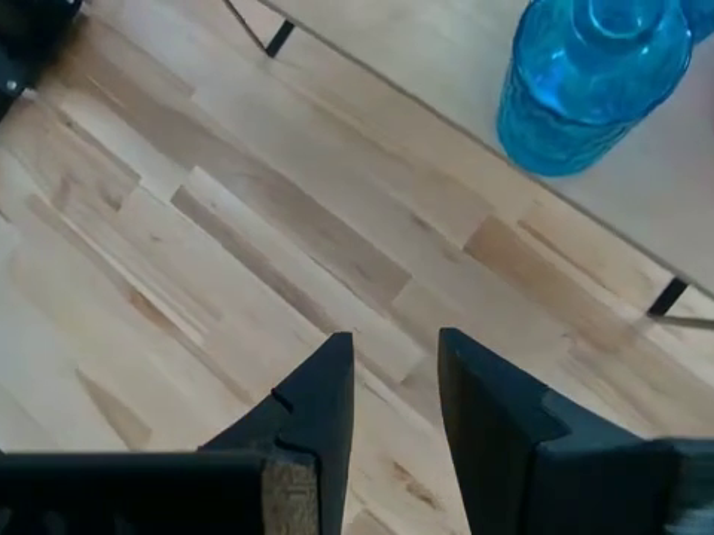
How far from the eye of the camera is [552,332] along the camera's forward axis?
0.395 meters

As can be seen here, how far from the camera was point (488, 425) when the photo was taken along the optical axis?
0.244 ft

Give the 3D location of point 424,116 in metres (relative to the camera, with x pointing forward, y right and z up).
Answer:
(0.425, 0.059, 0.133)

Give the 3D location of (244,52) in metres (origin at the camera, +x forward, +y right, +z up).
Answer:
(0.463, -0.108, 0.207)

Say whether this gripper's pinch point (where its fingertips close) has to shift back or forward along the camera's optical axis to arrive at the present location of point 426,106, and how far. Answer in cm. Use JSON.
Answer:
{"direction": "forward", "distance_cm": 17.3}

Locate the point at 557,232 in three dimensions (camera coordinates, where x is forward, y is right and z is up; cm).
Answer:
(39.8, 16.4, 2.9)

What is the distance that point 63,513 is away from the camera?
36 mm

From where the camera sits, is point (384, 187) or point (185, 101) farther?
point (185, 101)

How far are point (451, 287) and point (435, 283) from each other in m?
0.014

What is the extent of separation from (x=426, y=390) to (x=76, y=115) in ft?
1.465

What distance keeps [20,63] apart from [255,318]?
0.359 meters

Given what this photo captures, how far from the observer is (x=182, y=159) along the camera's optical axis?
469 millimetres

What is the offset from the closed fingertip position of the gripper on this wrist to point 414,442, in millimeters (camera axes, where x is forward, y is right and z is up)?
(302, 40, -130)

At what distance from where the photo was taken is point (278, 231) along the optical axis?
445 millimetres

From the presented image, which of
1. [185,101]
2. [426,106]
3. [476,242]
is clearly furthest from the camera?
[185,101]

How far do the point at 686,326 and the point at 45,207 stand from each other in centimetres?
60.4

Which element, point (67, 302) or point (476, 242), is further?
point (67, 302)

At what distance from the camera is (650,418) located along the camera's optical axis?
1.237 feet

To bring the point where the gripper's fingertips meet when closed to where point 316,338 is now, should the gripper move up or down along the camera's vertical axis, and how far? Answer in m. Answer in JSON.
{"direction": "down", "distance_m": 0.044}

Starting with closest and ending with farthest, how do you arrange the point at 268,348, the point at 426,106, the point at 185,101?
the point at 426,106, the point at 268,348, the point at 185,101

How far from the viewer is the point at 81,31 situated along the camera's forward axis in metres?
0.501

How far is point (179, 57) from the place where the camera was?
47.6cm

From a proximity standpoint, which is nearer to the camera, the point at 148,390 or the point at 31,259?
the point at 148,390

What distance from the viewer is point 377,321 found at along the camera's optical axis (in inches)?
16.65

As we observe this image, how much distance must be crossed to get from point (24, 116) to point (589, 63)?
1.845ft

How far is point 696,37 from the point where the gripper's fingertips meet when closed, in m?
0.190

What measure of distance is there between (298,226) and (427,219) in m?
0.117
